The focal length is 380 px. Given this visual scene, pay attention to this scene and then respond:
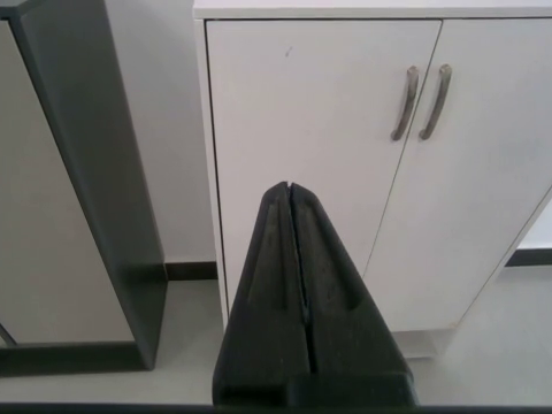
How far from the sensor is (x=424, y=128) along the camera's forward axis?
1.551 feet

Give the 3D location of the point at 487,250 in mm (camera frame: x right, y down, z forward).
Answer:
(358, 74, 648)

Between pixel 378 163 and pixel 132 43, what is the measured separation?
451 mm

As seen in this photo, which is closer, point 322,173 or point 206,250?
point 322,173

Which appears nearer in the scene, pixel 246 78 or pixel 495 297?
pixel 246 78

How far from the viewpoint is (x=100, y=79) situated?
55.5 cm

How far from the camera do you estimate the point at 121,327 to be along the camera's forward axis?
27.68 inches

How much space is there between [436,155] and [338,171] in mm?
130

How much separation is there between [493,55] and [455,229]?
0.276m

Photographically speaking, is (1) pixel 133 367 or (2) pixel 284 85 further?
(1) pixel 133 367

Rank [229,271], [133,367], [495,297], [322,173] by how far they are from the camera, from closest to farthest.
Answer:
[322,173], [229,271], [133,367], [495,297]

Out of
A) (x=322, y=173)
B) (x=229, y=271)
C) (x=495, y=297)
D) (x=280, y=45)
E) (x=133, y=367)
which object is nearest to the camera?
(x=280, y=45)

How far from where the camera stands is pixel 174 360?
853mm

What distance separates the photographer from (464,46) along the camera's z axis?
41.1 centimetres

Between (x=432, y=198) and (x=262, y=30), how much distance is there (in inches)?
13.44

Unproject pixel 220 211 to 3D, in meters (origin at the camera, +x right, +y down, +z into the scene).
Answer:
(-0.079, 0.006, 0.524)

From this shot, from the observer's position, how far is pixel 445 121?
47.0cm

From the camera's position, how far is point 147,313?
2.607ft

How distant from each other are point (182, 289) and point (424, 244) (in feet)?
2.081

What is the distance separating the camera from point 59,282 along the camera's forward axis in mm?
602

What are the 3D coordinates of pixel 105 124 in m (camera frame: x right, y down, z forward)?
(-0.267, -0.129, 0.574)

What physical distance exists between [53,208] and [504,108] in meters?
0.598

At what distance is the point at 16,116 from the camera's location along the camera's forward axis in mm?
411
